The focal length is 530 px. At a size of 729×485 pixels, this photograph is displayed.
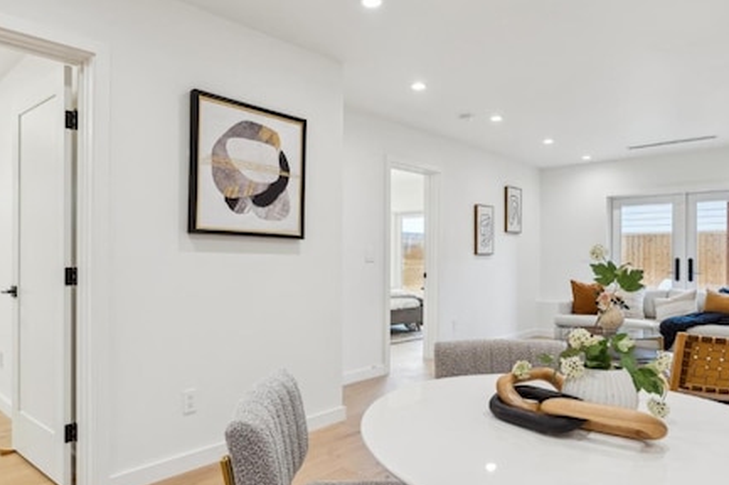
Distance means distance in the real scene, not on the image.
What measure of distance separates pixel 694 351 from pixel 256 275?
2449mm

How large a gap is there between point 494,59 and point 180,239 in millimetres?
2300

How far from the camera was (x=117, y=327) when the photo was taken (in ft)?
8.00

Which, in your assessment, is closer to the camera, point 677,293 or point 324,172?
point 324,172

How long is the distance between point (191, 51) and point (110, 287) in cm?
126

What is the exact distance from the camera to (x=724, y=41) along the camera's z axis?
3.12 metres

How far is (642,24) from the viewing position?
2.93m

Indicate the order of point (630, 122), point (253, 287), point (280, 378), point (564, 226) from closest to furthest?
point (280, 378) < point (253, 287) < point (630, 122) < point (564, 226)

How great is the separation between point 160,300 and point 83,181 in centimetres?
65

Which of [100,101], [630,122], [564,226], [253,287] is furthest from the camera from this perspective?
[564,226]

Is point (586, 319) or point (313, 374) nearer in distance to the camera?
point (313, 374)

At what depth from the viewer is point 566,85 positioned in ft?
13.1

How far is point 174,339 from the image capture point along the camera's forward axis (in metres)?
2.64

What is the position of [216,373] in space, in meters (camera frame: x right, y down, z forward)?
(-0.79, 0.70, 2.81)

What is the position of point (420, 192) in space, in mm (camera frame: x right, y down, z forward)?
(938, -822, 8848)

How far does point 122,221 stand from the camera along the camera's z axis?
248cm

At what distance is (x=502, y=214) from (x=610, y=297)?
541 cm

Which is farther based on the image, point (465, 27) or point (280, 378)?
point (465, 27)

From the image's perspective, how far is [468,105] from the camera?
455 cm

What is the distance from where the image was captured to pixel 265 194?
3.01m

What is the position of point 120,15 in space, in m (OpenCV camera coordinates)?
(-1.13, -1.05, 2.51)

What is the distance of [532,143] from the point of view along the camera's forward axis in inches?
238

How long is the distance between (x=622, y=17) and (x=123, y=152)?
2.65m
